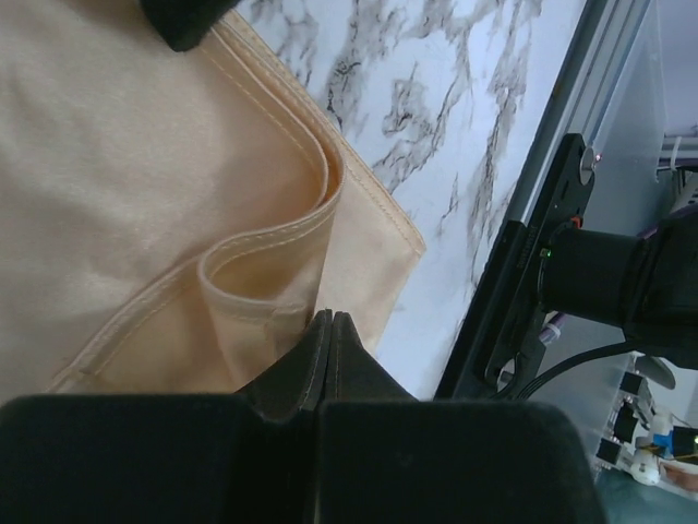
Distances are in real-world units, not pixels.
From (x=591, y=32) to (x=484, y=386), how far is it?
0.905 feet

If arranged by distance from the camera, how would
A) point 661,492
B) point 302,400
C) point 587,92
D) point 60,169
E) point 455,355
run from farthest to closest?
point 661,492 > point 587,92 > point 455,355 > point 60,169 > point 302,400

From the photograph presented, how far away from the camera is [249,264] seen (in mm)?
137

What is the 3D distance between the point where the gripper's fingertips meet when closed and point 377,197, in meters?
0.060

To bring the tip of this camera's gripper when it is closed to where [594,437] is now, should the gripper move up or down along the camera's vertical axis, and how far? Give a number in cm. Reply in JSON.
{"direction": "down", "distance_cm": 22.5}

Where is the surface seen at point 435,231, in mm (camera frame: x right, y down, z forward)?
(44, -18, 223)

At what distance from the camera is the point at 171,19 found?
0.103 metres

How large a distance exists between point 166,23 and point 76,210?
0.052m

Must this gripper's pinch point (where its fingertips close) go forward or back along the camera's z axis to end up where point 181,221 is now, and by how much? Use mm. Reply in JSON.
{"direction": "back", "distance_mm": 24}

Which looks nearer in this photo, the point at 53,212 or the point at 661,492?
the point at 53,212

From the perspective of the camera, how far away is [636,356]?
2.254 feet

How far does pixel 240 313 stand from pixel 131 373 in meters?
0.035

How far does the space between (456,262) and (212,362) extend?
6.02 inches

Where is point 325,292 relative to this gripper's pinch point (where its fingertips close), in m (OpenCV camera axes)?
(-0.004, -0.009, 0.023)

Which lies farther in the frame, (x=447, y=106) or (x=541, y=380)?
(x=541, y=380)

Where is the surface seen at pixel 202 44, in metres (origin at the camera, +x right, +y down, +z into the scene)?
(-0.041, -0.062, 0.117)

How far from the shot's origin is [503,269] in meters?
0.290

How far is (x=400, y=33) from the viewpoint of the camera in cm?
17.6

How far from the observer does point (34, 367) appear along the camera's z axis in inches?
4.20

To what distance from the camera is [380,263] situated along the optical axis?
0.628ft

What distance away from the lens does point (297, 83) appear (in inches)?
5.54

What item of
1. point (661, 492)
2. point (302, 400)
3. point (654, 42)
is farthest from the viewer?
point (661, 492)

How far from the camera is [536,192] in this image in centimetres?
30.8

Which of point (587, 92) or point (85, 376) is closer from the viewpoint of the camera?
point (85, 376)

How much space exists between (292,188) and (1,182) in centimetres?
7.8

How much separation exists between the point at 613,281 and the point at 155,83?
27.4 cm

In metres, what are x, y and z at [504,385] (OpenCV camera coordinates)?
(0.110, 0.086, 0.307)
